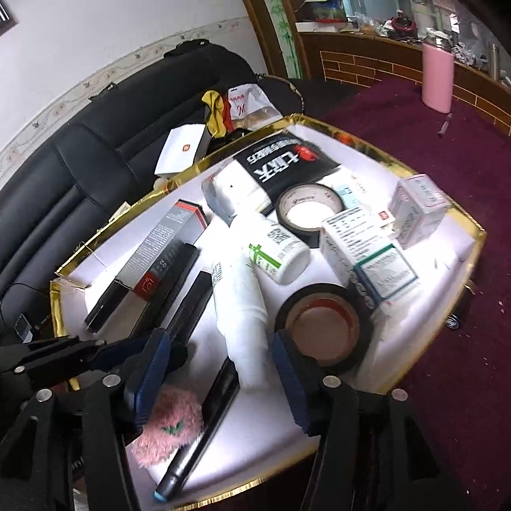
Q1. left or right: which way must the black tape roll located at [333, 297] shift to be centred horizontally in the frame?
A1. left

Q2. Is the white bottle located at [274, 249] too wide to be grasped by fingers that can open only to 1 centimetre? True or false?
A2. True

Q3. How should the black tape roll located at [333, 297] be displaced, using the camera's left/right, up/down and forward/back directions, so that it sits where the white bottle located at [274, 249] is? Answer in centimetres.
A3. 3.4 left, 3.0 up and 1.8 forward

